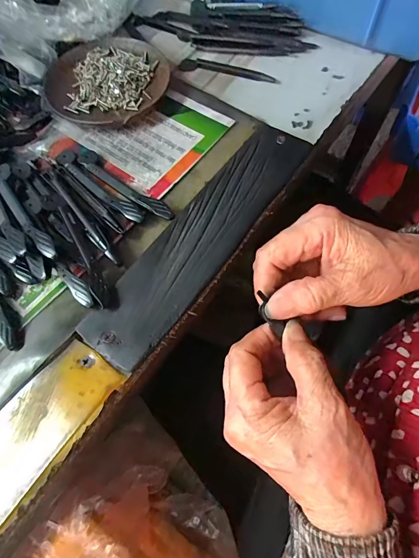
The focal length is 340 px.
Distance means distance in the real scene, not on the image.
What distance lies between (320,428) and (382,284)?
3.65 inches

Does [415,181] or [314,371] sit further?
[415,181]

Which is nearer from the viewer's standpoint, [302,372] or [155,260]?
[302,372]

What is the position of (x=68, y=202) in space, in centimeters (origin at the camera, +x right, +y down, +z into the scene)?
(-10.7, -5.8, 25.5)

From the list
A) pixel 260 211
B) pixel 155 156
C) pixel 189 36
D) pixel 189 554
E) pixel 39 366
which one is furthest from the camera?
pixel 189 554

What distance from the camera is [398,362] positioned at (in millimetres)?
275

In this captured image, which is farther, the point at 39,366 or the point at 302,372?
the point at 39,366

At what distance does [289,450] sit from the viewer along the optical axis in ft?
0.568

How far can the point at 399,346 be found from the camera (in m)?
0.286

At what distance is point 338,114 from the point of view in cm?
31.3

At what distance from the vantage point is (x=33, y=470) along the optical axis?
185 millimetres

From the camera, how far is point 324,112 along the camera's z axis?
31.1 centimetres

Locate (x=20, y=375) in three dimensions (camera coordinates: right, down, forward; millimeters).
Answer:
(-117, 60, 210)

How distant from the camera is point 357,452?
17.3 cm

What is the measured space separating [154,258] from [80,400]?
104 millimetres

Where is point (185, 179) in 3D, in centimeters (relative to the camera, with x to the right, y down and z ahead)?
(-2.0, -8.3, 28.1)

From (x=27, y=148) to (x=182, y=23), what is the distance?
227 mm

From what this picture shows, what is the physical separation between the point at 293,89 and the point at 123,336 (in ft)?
0.920

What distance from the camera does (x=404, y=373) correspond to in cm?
26.3

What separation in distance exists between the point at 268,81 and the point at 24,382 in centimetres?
33.1

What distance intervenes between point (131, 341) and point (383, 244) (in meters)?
0.167

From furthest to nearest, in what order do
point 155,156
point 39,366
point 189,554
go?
point 189,554 → point 155,156 → point 39,366

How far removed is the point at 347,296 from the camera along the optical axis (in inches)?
7.92
